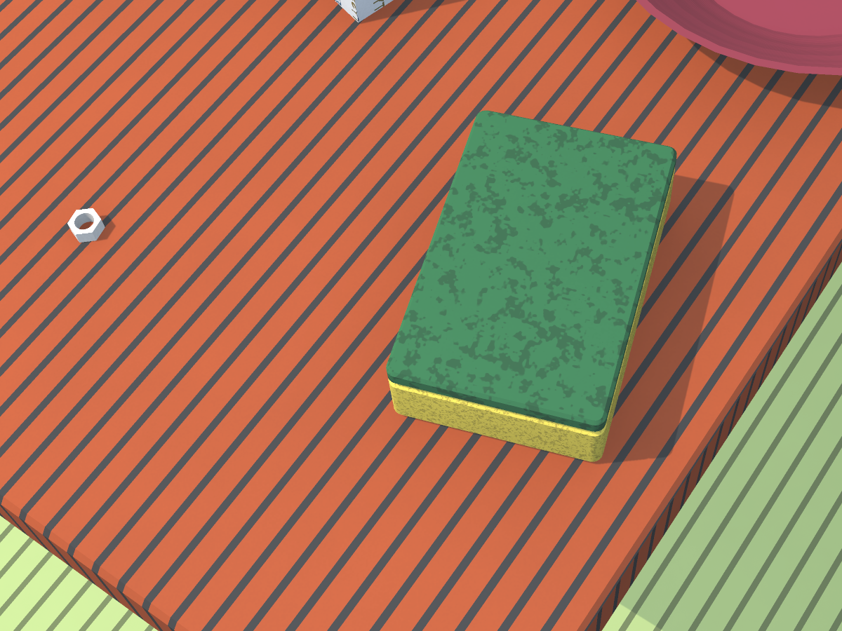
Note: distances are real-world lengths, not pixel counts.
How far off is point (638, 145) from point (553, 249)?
46 mm

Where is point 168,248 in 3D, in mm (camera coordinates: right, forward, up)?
(-82, 450, 22)

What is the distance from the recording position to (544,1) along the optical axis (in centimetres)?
49.2

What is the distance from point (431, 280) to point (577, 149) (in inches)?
2.50

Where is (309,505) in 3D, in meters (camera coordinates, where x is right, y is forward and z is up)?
(-0.032, 0.402, -0.055)

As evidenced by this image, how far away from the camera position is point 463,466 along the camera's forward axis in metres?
0.40

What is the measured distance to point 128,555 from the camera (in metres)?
0.40

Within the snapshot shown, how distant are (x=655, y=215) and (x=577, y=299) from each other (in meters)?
0.04

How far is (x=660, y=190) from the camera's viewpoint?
0.41 meters

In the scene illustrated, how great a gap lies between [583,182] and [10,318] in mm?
185

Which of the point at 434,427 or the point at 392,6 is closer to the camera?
the point at 434,427

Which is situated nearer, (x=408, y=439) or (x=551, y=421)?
(x=551, y=421)

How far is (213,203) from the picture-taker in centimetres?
45.8

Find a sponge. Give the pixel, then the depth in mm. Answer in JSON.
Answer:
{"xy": [534, 285], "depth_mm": 402}

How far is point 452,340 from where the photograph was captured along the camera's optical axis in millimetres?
394

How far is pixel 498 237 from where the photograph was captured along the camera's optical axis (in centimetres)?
41.1

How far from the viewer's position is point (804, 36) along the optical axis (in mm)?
470

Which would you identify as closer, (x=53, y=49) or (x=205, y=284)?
(x=205, y=284)
